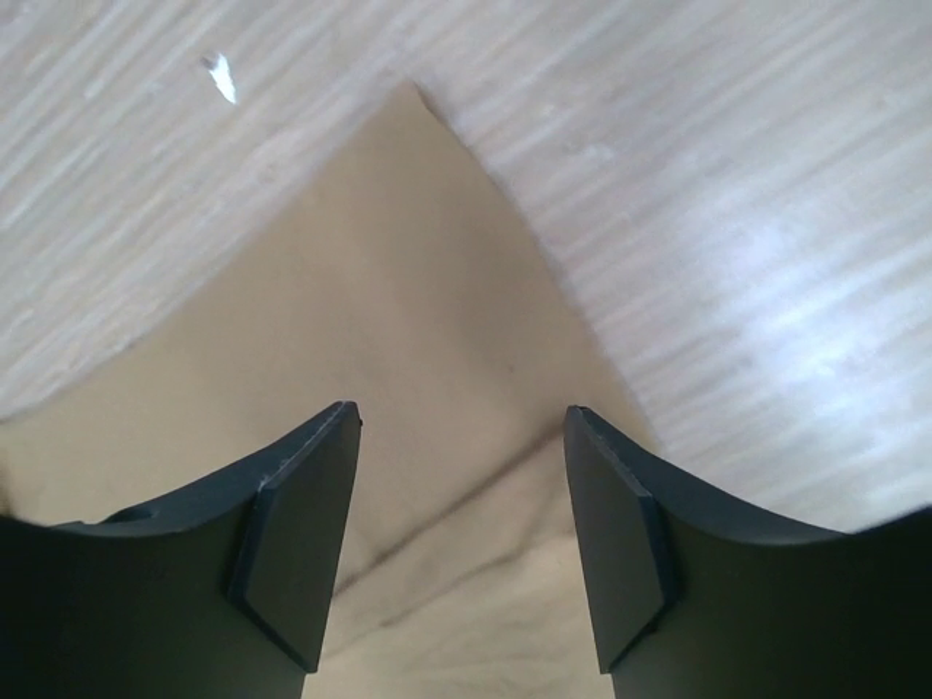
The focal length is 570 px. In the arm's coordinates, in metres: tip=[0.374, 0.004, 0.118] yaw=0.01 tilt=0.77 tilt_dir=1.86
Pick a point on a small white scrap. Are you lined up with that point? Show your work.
Small white scrap: at (219, 66)
Going straight down, the gripper lands at: (522, 358)
Gap right in the image ≈ -0.141 m
Gap up in the image ≈ 0.128 m
Image right, in the arm's axes = (cos(yaw), sin(yaw)) = (cos(0.01), sin(0.01)) = (1.000, 0.010)
Image up, in the arm's axes = (-sin(yaw), cos(yaw)) = (-0.010, 1.000)
Move = gap right × image right + gap up × image up = -0.141 × (1.000, 0.010) + 0.128 × (-0.010, 1.000) = (-0.142, 0.127) m
Goal = tip + move = (0.374, 0.004) + (-0.142, 0.127) = (0.232, 0.131) m
Length of the move = √((-0.142)² + 0.127²) = 0.191 m
Lined up (within 0.02 m)? 0.191 ≥ 0.02, so no
